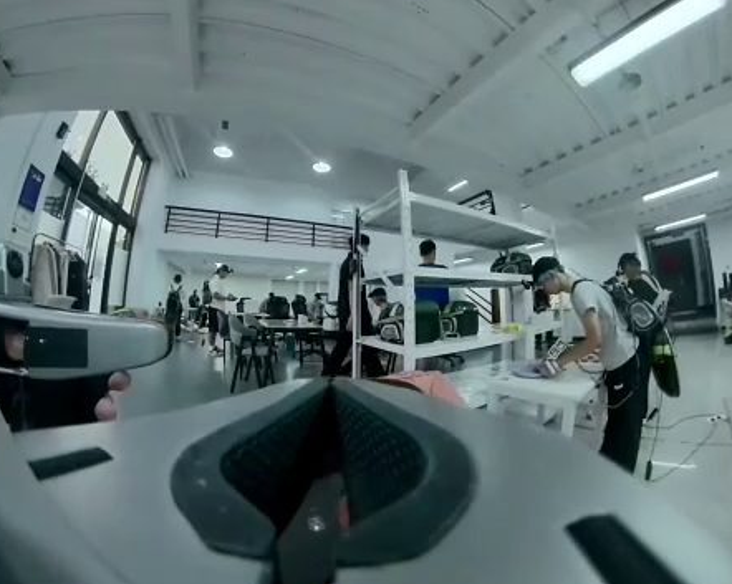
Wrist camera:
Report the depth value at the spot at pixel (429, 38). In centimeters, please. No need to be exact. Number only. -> 114
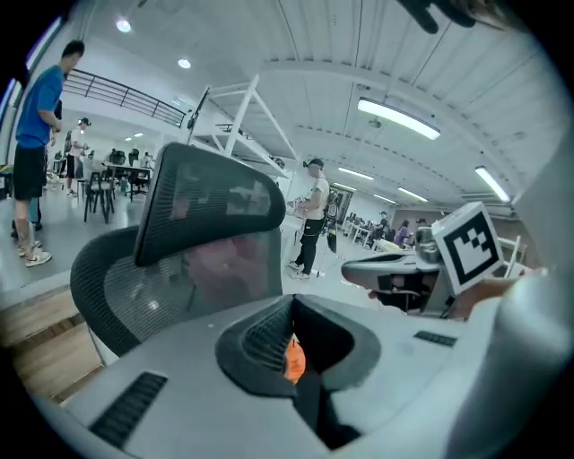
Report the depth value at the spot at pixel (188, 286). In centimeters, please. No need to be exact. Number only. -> 21
